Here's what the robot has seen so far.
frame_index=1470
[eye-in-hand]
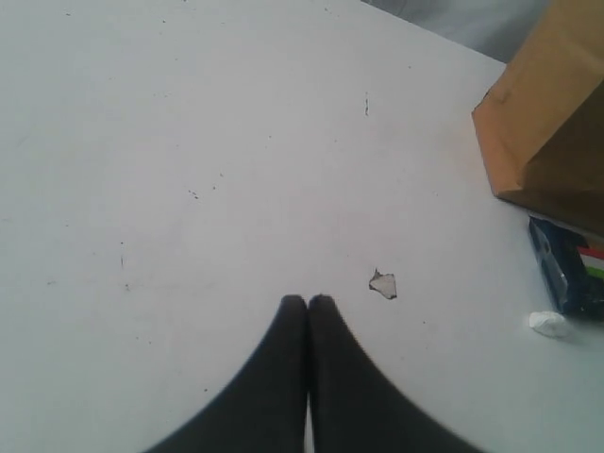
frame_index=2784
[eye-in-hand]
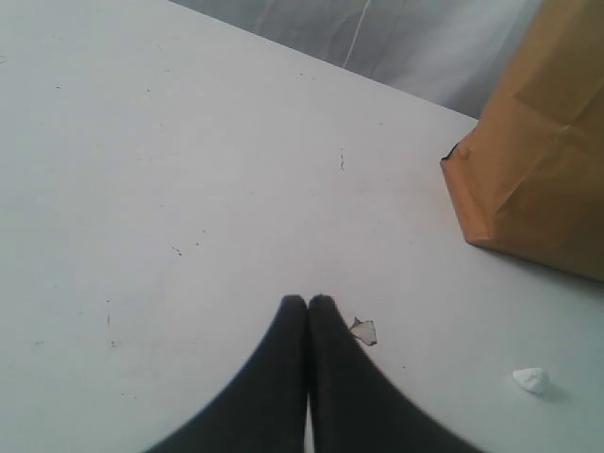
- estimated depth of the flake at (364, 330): 0.321 m.
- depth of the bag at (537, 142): 0.381 m.
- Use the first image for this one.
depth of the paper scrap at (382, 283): 0.310 m.
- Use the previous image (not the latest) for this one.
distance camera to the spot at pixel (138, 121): 0.331 m.
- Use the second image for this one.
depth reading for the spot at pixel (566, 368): 0.367 m.
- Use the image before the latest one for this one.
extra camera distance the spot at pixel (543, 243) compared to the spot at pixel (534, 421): 0.098 m.
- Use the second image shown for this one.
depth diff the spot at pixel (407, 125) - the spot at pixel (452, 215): 0.124 m.
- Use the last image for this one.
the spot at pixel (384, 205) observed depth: 0.448 m.
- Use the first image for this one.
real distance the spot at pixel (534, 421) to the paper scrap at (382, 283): 0.118 m.
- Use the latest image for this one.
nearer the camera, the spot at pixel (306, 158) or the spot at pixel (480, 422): The spot at pixel (480, 422).
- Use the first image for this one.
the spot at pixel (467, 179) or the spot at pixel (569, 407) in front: The spot at pixel (569, 407).
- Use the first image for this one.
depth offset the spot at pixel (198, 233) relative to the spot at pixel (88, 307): 0.055 m.
